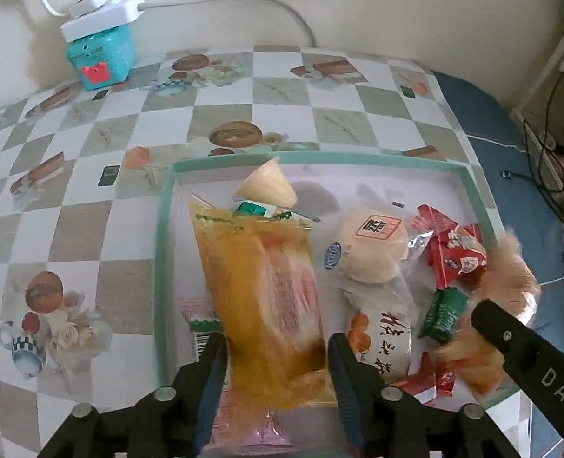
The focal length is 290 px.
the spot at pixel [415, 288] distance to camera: 21.9 cm
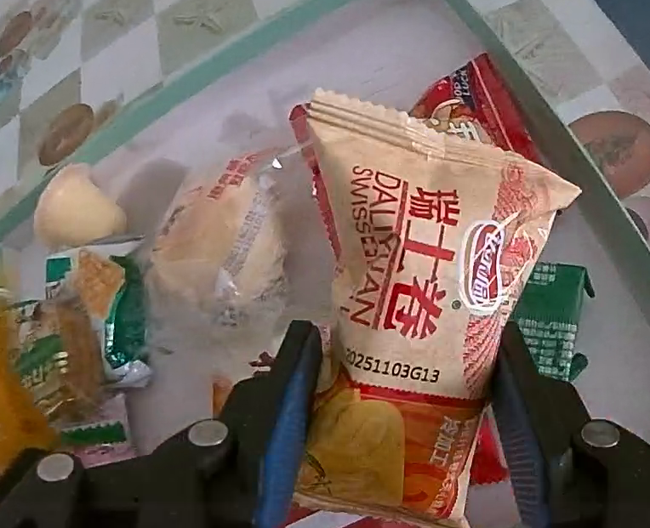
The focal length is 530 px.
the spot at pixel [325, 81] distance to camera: 23.8 cm
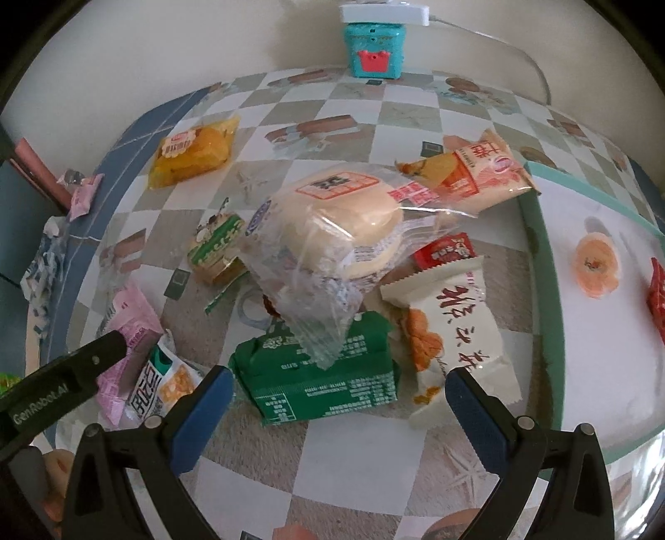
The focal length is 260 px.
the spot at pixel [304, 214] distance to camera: 9.2 cm
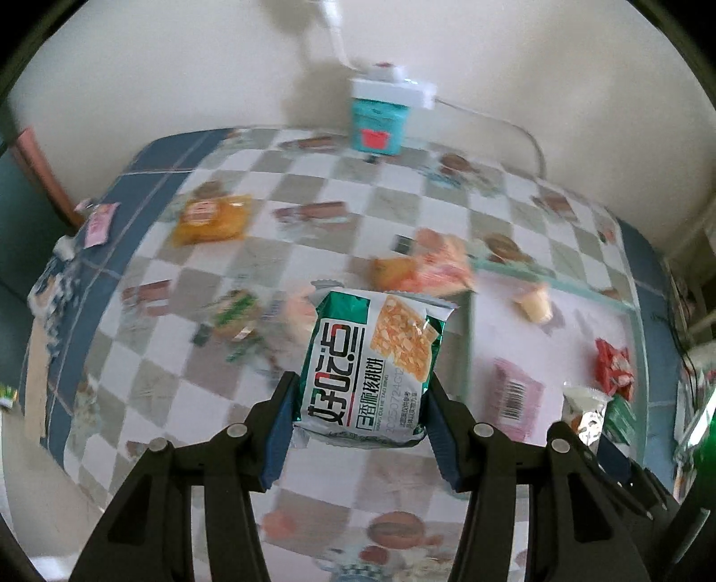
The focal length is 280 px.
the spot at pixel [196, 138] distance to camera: 43.1 cm
